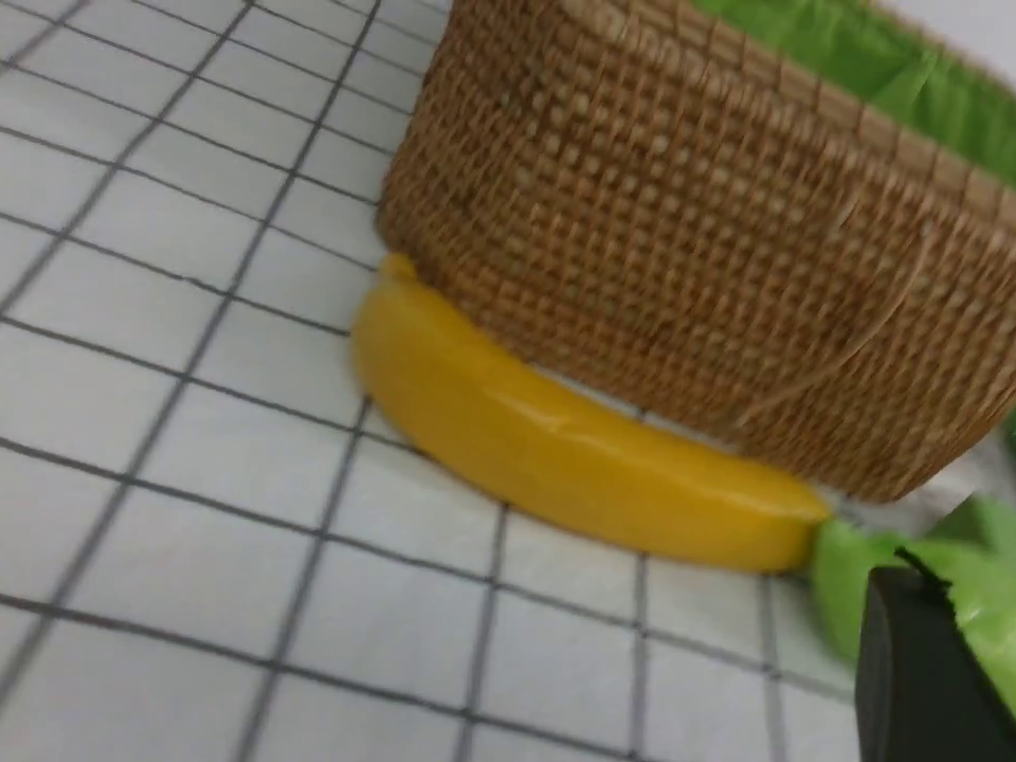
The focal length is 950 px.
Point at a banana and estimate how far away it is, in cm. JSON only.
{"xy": [564, 456], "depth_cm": 27.2}
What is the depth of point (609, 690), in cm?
27.8
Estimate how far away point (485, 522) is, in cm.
29.4
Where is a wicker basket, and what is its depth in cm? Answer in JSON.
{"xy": [704, 243], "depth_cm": 29.9}
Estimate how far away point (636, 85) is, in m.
0.27
